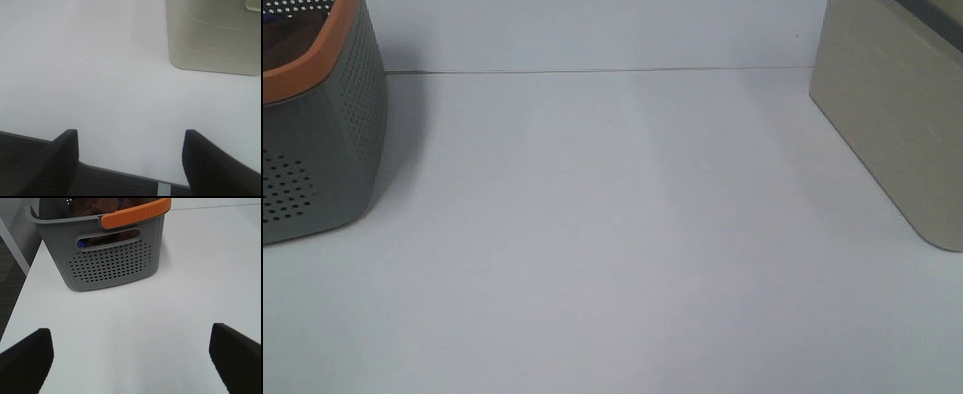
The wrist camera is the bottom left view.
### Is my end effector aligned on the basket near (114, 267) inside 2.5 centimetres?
no

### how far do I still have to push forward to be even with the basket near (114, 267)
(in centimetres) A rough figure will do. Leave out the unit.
32

